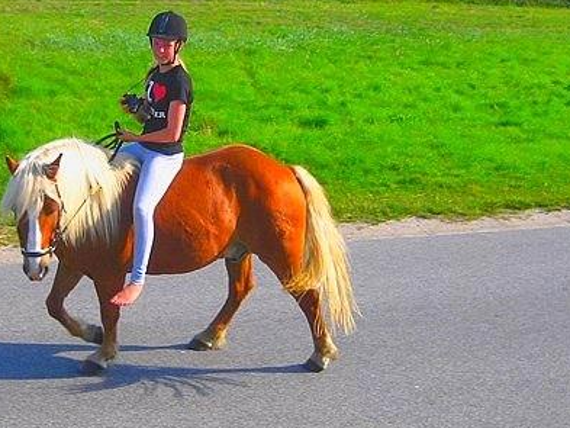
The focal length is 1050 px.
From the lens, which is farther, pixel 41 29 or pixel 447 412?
pixel 41 29

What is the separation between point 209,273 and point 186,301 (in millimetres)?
732

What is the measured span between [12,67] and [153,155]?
10.3m

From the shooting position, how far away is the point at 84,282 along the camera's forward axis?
27.2ft

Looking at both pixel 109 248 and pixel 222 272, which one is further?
pixel 222 272

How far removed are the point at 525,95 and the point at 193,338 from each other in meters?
11.9

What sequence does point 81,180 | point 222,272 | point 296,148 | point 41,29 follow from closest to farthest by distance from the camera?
point 81,180, point 222,272, point 296,148, point 41,29

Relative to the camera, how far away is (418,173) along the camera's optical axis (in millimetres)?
12254

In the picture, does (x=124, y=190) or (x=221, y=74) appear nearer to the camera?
(x=124, y=190)

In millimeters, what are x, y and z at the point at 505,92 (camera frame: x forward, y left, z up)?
(17767, -3632, 2012)

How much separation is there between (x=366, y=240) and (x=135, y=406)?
13.3ft

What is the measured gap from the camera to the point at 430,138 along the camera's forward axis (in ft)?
46.0

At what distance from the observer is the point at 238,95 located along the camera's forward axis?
51.7 ft

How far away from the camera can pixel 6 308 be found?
750 centimetres

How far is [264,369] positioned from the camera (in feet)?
22.4

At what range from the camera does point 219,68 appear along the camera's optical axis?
17695 millimetres

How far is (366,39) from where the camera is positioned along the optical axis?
74.6ft

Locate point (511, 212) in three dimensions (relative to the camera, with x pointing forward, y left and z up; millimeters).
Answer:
(11081, -2329, 13)

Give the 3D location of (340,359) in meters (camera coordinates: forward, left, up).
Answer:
(7.05, -0.37, -0.97)

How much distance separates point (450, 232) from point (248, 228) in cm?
402

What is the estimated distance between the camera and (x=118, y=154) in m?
6.42

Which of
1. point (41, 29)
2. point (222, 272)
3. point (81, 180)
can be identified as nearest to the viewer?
point (81, 180)

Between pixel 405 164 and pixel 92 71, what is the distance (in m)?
6.02
